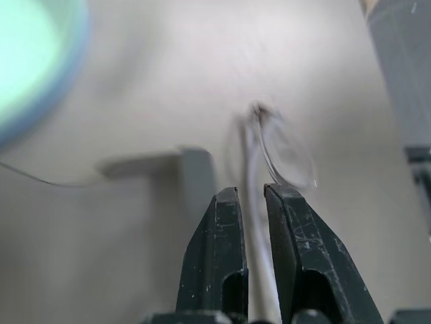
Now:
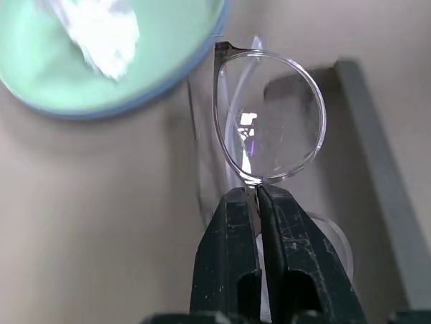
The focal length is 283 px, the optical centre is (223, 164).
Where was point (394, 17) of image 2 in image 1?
[249, 107]
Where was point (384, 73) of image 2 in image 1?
[233, 167]
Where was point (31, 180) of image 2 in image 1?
out of view
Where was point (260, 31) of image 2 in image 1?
[107, 101]
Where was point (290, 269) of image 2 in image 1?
on the gripper
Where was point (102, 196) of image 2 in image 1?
out of view
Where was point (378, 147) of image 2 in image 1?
hidden
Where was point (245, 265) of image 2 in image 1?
on the gripper
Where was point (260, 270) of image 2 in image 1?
on the gripper
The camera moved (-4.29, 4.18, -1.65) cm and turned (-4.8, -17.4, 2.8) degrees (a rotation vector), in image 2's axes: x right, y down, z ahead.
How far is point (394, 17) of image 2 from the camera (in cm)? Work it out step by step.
Same point in image 1: (249, 107)
Lens distortion: small
With the camera's turn undone = (249, 107) rotated by (4.8, 17.4, -2.8) degrees = (339, 73)
Shift in y = 73 - 17 = 56 px
Pixels from centre = 73 - 164 = -91 px
Depth = (focal length * move down - pixels from centre * move ahead) / shift = (283 * 4.18 - (-91) * (-1.65)) / 56 = (1182.94 - 150.15) / 56 = 1032.79 / 56 = 18.4 cm
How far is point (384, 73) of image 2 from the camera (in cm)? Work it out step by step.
Same point in image 1: (233, 167)
Lens distortion: small
With the camera's turn undone = (233, 167) rotated by (4.8, 17.4, -2.8) degrees = (323, 140)
Shift in y = 140 - 73 = 67 px
Pixels from centre = 140 - 164 = -24 px
Depth = (focal length * move down - pixels from centre * move ahead) / shift = (283 * 4.18 - (-24) * (-1.65)) / 67 = (1182.94 - 39.6) / 67 = 1143.34 / 67 = 17.1 cm
